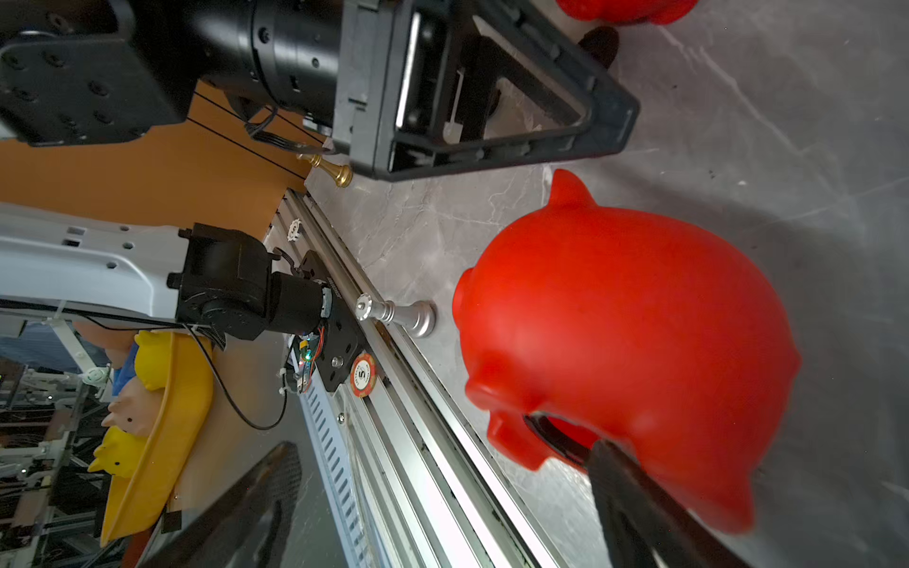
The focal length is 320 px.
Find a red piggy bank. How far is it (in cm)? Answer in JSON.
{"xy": [623, 326], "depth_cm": 9.7}
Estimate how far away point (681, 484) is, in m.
0.092
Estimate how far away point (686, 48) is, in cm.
19.4
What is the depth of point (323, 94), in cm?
14.3
